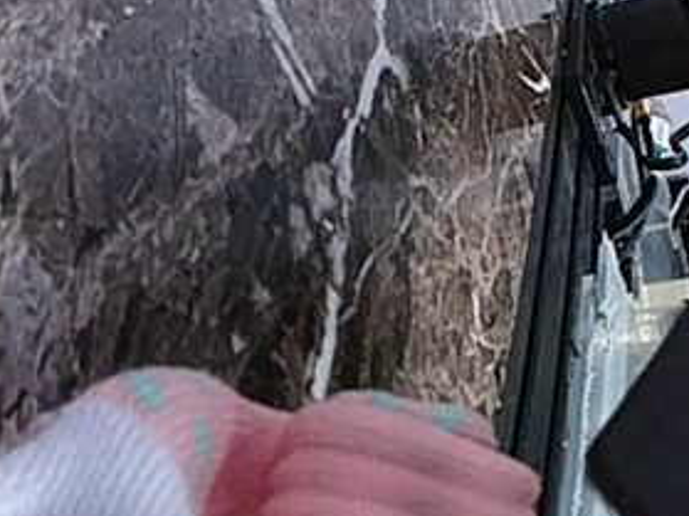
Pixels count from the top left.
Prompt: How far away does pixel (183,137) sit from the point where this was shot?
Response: roughly 13.3 centimeters

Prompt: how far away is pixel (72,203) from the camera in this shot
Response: roughly 10.8 centimeters

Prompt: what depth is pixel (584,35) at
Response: roughly 45.7 centimeters

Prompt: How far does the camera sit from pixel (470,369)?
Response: roughly 22.2 centimeters

